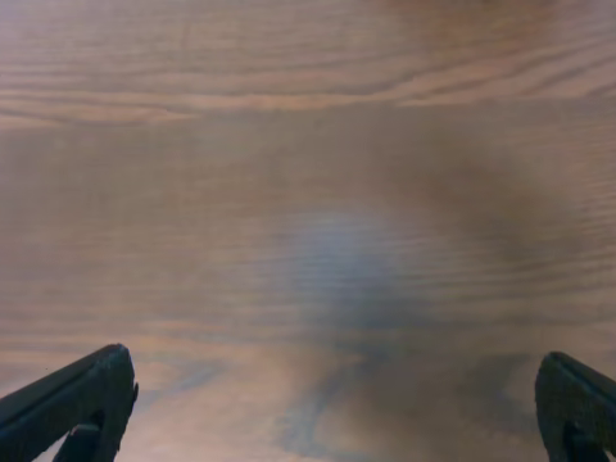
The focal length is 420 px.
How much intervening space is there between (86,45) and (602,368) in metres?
0.433

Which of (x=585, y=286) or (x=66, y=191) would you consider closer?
(x=585, y=286)

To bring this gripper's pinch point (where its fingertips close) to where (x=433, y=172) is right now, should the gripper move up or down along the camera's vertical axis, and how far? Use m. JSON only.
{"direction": "up", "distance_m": 0.072}

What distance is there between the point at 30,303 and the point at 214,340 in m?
0.113

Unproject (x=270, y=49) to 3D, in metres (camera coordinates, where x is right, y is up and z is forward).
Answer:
(-0.030, 0.147, 0.337)

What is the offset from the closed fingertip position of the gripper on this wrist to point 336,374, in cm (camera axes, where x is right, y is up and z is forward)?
(1.0, -3.8, 11.6)

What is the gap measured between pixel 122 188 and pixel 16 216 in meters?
0.069

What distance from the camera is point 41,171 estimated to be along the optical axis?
11.60 inches

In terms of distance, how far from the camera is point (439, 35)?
32.8 centimetres

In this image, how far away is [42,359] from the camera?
0.230 meters

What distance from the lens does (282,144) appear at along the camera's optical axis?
0.940 ft

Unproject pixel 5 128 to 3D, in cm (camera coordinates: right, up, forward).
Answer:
(-22.3, 7.6, 31.8)

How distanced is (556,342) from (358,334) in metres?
0.102

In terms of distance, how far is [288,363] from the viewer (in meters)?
0.216

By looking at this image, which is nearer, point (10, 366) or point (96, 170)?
point (10, 366)

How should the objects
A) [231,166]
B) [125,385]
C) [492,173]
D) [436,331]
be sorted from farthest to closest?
[231,166]
[492,173]
[436,331]
[125,385]

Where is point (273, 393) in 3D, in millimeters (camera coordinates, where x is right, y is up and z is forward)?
(-17, -81, 210)

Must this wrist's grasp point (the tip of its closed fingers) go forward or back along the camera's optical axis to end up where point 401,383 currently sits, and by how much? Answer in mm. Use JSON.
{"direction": "forward", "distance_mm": 111}

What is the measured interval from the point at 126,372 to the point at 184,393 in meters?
0.129

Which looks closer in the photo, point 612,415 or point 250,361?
point 612,415

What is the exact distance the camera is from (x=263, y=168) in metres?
0.278

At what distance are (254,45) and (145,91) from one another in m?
0.094

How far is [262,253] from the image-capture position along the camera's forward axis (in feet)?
0.814

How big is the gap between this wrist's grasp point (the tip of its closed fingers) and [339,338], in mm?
127

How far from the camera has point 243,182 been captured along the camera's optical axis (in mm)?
274

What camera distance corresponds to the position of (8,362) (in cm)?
23.1

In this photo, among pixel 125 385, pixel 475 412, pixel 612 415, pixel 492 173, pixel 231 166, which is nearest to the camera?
pixel 612 415
